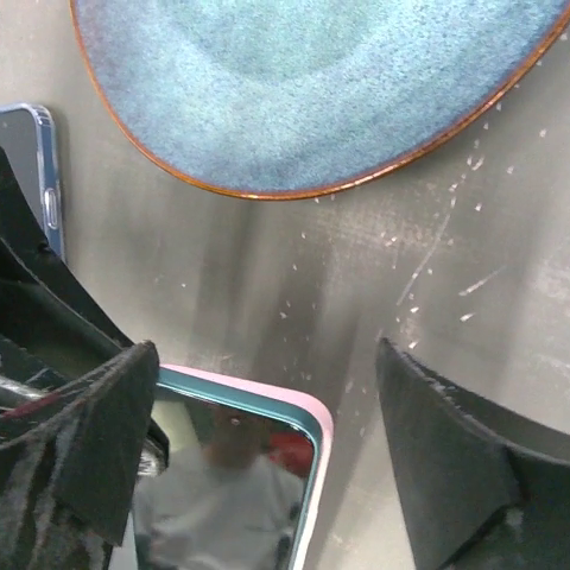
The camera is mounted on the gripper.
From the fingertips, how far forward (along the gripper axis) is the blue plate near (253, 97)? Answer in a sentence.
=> The forward offset of the blue plate near (253, 97) from the gripper's fingertips along the approach axis is 3.8 in.
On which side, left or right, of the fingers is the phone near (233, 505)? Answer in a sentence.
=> For alignment with the phone near (233, 505), the direction of travel is left.
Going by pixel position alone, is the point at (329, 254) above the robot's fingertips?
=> Yes.
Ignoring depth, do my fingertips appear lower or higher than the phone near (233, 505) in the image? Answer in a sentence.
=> The fingertips are higher in the image.
